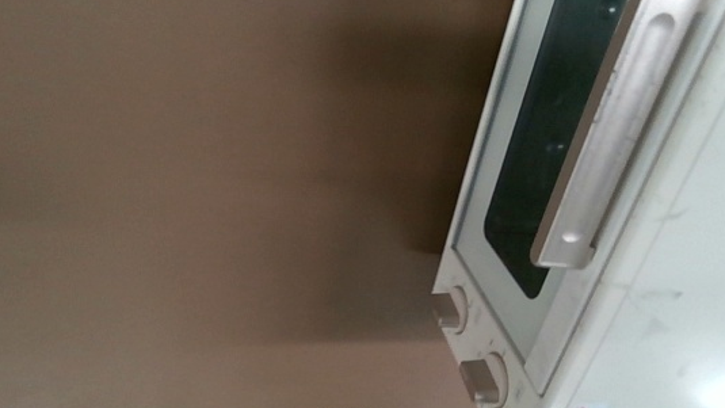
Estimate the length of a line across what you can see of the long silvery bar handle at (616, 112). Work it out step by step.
True span ≈ 2.5 cm
Opposite edges: (589, 100), (643, 125)
Span in the image = √((643 − 589)² + (125 − 100)²) = 60 px
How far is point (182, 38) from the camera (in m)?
0.33
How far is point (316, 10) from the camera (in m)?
0.34
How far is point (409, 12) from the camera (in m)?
0.35
